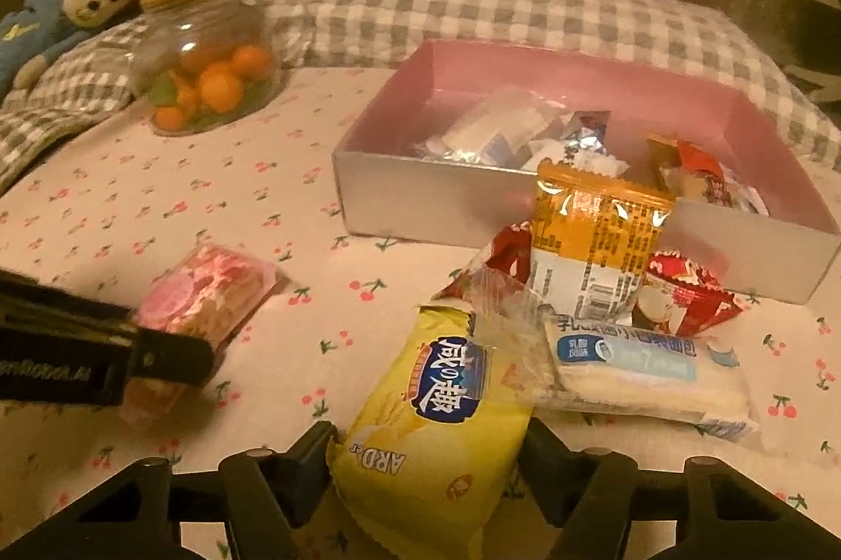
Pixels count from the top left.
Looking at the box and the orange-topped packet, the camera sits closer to the orange-topped packet.
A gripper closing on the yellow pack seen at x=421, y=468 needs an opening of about 45 mm.
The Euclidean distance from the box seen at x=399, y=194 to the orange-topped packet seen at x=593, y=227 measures 99 mm.
